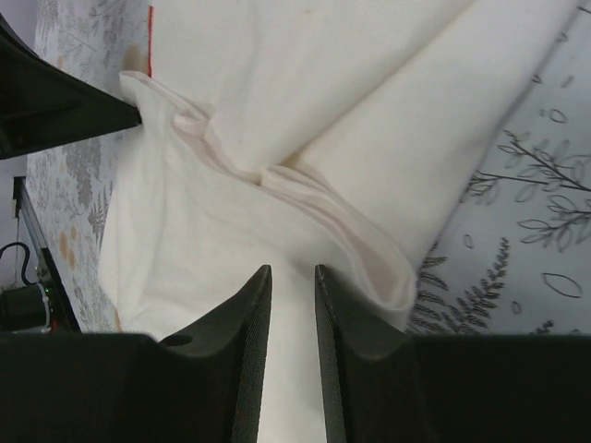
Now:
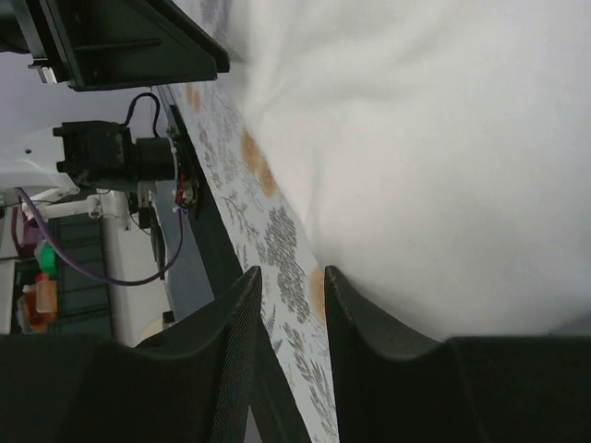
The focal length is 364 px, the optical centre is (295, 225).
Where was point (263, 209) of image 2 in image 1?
hidden
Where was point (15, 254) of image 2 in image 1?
out of view
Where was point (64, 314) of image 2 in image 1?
out of view
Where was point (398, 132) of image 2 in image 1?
hidden
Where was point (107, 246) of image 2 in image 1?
out of view
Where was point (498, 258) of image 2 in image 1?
out of view
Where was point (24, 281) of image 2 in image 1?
out of view
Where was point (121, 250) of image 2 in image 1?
out of view
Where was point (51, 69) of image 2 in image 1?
out of view
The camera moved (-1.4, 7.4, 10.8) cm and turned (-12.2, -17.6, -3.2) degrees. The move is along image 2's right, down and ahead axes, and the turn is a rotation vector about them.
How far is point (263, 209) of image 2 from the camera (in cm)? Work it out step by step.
In image 1: hidden, so can't triangulate
Depth: about 27.9 cm
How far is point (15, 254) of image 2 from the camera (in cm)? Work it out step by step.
In image 1: out of view, so can't triangulate
Depth: about 172.8 cm
